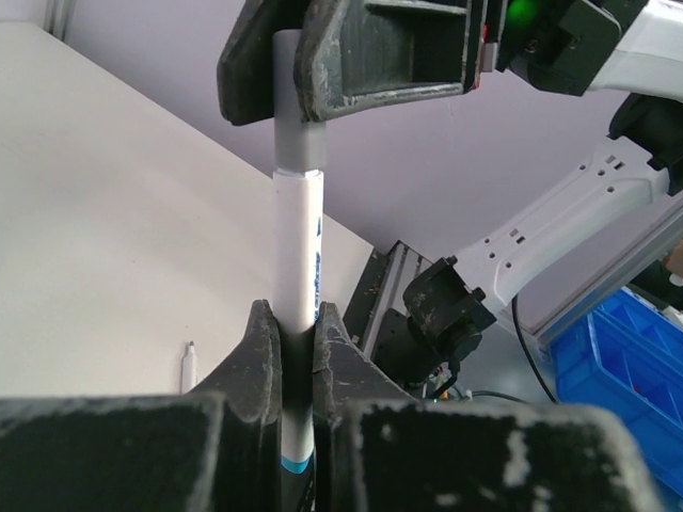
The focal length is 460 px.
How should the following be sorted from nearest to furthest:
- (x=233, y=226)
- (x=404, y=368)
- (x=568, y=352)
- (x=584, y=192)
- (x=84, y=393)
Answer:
(x=84, y=393)
(x=584, y=192)
(x=404, y=368)
(x=233, y=226)
(x=568, y=352)

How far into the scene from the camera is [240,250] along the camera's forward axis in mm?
579

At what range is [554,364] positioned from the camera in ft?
2.566

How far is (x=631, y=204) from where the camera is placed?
1.412 feet

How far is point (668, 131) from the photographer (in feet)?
1.337

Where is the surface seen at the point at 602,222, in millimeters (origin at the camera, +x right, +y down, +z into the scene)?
(240, -31, 440)

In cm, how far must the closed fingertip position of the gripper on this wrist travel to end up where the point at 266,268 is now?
44.0

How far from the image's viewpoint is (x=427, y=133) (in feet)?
2.397

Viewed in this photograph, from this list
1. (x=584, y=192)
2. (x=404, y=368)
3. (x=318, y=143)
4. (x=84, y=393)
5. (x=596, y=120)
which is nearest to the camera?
(x=318, y=143)

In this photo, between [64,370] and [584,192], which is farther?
[584,192]

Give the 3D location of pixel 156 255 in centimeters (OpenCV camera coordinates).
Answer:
(-20.5, -0.1, 49.1)

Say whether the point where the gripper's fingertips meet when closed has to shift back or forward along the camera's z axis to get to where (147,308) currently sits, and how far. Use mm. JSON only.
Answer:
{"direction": "forward", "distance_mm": 284}

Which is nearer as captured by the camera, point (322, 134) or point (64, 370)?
point (322, 134)

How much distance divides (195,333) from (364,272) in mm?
320

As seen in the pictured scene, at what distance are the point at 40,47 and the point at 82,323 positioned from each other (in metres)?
0.565

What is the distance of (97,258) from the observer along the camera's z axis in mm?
444

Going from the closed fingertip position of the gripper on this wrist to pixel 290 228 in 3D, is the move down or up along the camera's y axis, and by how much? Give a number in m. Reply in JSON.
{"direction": "up", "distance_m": 0.025}

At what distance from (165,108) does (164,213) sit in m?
0.328

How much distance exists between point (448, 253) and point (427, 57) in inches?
26.93

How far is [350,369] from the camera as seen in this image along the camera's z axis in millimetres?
90

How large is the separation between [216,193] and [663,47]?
51.7 centimetres

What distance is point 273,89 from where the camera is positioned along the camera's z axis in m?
0.100

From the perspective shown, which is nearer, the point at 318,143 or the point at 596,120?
the point at 318,143

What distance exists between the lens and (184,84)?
767 mm

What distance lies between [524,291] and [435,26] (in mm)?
747

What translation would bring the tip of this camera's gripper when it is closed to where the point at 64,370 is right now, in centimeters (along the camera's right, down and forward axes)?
(-20.6, 7.2, 19.6)

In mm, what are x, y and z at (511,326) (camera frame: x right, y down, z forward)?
(295, 124, 821)
